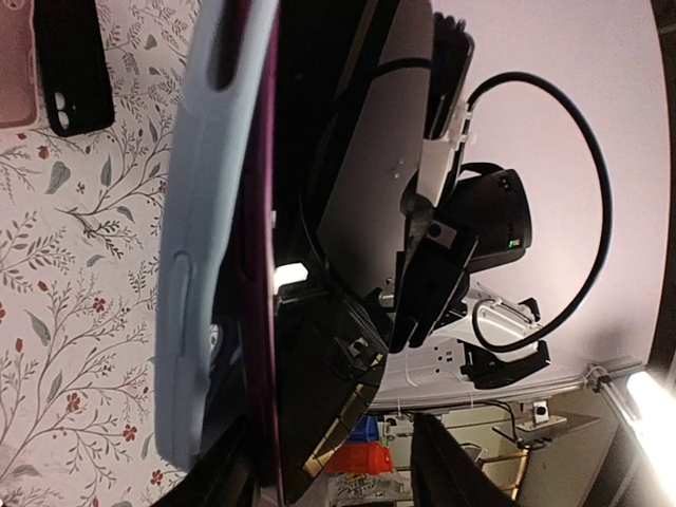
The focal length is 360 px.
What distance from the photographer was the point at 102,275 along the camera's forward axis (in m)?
0.275

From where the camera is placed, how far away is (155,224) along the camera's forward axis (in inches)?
14.14

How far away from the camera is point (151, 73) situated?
0.356 meters

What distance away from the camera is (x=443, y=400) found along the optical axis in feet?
2.658

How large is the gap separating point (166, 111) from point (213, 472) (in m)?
0.429

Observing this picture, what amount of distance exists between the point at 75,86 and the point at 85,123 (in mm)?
36

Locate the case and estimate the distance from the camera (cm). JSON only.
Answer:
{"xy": [201, 243], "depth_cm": 4.9}

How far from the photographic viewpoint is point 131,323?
30.4cm

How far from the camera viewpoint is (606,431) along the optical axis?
2.405 meters

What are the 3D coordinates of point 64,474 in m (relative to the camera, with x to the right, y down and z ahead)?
(-0.207, 0.173, 0.184)

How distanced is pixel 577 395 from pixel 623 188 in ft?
1.751

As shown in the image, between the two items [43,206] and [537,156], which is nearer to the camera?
[43,206]

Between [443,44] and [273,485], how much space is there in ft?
0.524

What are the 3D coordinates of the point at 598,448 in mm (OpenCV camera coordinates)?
(2571, 1948, 2486)

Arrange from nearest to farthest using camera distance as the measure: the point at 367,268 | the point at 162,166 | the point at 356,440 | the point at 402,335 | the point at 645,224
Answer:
1. the point at 367,268
2. the point at 402,335
3. the point at 162,166
4. the point at 645,224
5. the point at 356,440

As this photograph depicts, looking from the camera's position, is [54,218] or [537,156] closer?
[54,218]

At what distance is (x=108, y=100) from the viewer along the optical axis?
27.7 cm

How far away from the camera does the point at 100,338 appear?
261 millimetres
